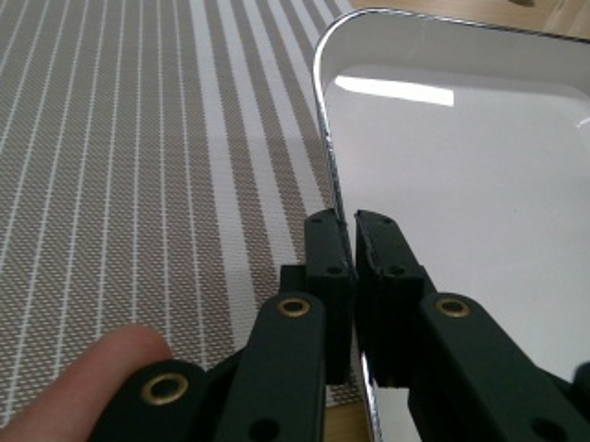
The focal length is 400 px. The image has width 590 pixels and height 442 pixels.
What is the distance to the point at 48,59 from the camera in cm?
25.4

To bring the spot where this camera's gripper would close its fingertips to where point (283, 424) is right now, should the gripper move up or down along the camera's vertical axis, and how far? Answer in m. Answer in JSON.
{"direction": "down", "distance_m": 0.017}

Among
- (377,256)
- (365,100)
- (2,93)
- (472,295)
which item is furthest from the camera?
(2,93)

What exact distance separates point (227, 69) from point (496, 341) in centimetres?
26.4

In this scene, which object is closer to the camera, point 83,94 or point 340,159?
point 340,159

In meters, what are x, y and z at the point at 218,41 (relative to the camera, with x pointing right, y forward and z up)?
(-0.057, 0.300, 0.134)

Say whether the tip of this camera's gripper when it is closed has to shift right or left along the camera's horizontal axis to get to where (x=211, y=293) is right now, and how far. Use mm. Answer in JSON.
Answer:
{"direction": "left", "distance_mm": 50}

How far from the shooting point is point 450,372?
2.20 inches

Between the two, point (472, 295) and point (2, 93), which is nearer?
point (472, 295)

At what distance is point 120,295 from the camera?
166 millimetres

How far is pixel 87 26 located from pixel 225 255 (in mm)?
214

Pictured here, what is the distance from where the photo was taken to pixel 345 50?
146 mm

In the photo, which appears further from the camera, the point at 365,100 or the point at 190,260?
the point at 190,260

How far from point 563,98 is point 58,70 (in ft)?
0.92

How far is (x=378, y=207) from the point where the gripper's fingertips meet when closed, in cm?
2.9

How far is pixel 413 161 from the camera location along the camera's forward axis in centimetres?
14.9

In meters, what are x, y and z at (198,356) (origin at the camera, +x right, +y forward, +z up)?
(-0.037, 0.155, -0.052)

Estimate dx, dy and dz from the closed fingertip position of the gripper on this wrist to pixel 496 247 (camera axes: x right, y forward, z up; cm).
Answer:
(6.0, 3.0, -0.2)

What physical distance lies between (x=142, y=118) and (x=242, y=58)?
0.10 m

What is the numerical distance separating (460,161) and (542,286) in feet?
0.18

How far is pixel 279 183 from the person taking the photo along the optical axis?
21.9cm

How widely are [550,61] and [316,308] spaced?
0.17 m

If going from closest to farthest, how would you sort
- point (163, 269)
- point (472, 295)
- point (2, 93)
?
point (472, 295) → point (163, 269) → point (2, 93)

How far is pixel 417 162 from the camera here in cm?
14.9

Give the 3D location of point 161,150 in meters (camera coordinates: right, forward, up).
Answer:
(-0.073, 0.221, 0.039)

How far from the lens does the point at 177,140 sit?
22.8 cm

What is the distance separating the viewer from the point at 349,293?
7.6 cm
